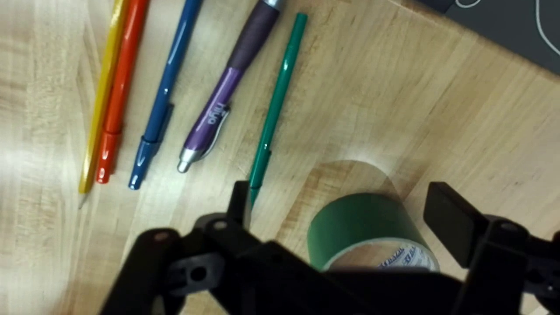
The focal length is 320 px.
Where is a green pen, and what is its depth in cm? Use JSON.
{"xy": [292, 49], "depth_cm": 18.5}
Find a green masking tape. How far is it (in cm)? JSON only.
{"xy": [364, 219], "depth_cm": 21.6}
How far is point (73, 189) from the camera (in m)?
0.227
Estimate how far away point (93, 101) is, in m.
0.199
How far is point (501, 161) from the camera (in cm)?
23.2
